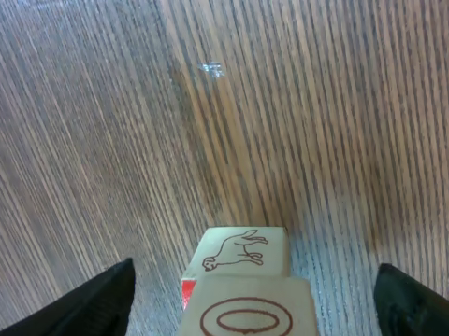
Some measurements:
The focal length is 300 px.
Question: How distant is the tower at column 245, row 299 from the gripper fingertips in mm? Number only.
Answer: 24

